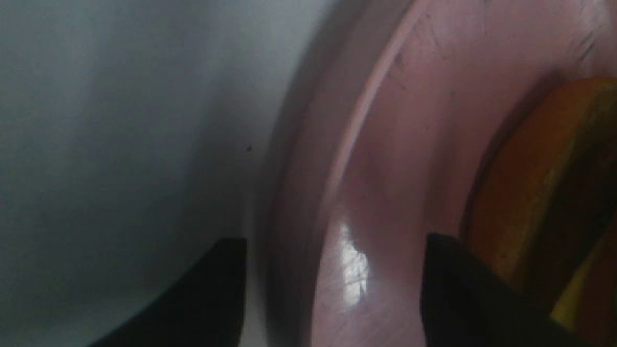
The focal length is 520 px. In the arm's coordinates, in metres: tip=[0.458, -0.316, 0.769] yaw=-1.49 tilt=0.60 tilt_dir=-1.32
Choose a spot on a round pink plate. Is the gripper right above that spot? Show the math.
Round pink plate: pixel (356, 170)
Spot straight below the gripper: (315, 258)
Offset right in the image ≈ 0.011 m
Offset up in the image ≈ 0.021 m
Image right, in the arm's axes = (cos(yaw), sin(yaw)) = (cos(-1.49), sin(-1.49)) = (0.081, -0.997)
Image up, in the arm's axes = (-sin(yaw), cos(yaw)) = (0.997, 0.081)
Move = offset right × image right + offset up × image up = 0.011 × (0.081, -0.997) + 0.021 × (0.997, 0.081) = (0.022, -0.009) m
Goal = tip + move = (0.458, -0.316) + (0.022, -0.009) = (0.480, -0.325) m
Length of the move = √(0.022² + (-0.009)²) = 0.024 m
Lined up (within 0.02 m)? 0.024 ≥ 0.02, so no
